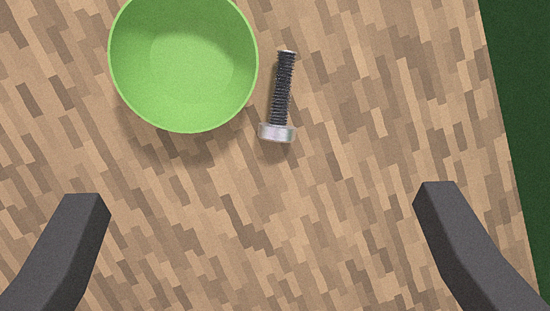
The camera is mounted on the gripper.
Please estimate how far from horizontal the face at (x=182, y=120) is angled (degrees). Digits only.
66
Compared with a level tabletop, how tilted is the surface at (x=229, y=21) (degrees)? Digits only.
61
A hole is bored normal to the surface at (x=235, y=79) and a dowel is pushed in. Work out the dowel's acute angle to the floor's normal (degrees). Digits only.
52
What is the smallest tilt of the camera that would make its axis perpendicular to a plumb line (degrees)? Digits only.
76
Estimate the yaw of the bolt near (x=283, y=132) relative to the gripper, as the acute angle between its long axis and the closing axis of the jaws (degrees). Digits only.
82
